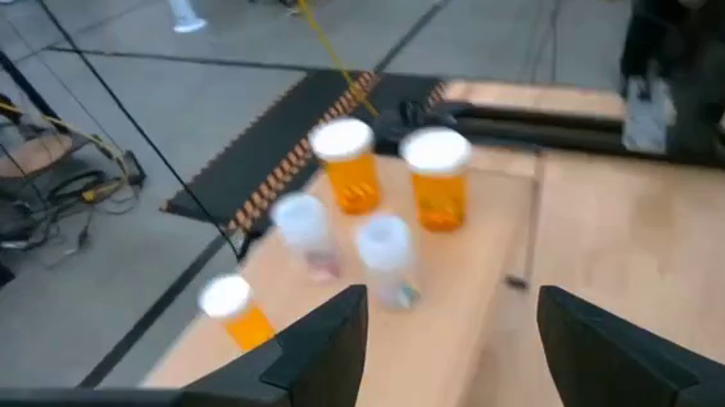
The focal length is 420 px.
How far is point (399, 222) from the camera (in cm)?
25.1
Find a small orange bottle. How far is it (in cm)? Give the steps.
Position in the image: (340, 139)
Edge pixels: (333, 121), (374, 208)
Size in the image = √((374 - 333)² + (208 - 121)²) = 96 px
Real size ≈ 7.6 cm
Depth = focal length × real size / size in the image = 420 × 7.6 / 96 = 33.2 cm
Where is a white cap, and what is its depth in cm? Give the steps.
Position in the image: (434, 149)
Edge pixels: (400, 150), (470, 150)
Size in the image = 470 - 400 = 70 px
Real size ≈ 4.8 cm
Depth = focal length × real size / size in the image = 420 × 4.8 / 70 = 28.8 cm
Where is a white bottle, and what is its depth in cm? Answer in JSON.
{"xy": [298, 212], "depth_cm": 27.0}
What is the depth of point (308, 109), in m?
2.47
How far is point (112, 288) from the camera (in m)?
1.69
